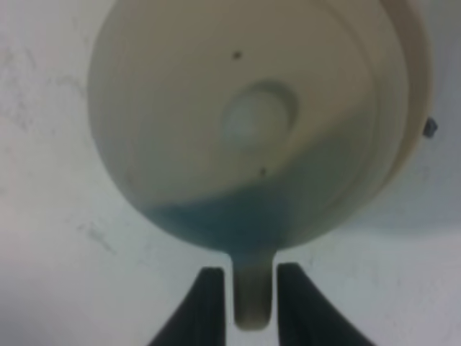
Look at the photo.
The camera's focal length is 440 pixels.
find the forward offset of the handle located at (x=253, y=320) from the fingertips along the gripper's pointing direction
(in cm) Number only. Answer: 0.7
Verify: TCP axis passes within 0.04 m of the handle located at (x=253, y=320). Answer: Yep
